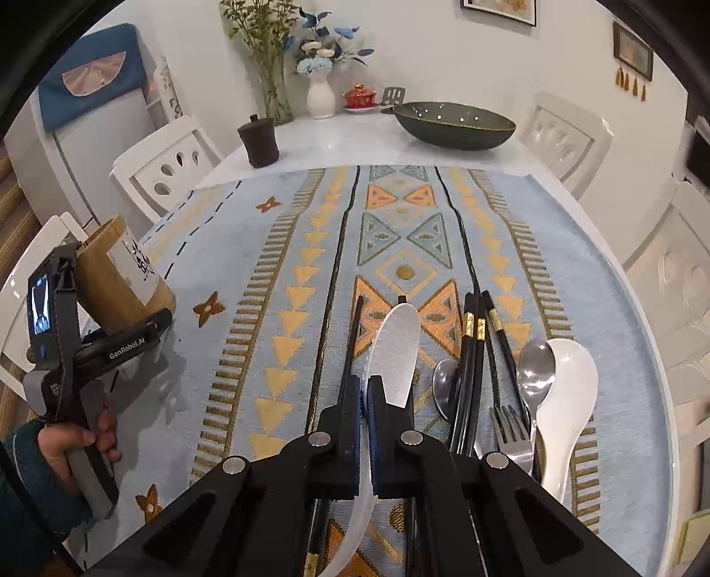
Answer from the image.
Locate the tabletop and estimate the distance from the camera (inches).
x=392, y=148, 19 in
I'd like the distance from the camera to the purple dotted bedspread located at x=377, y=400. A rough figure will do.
I can't tell, because I don't see any purple dotted bedspread.
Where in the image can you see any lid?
x=257, y=124
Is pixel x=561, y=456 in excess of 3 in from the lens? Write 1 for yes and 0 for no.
1
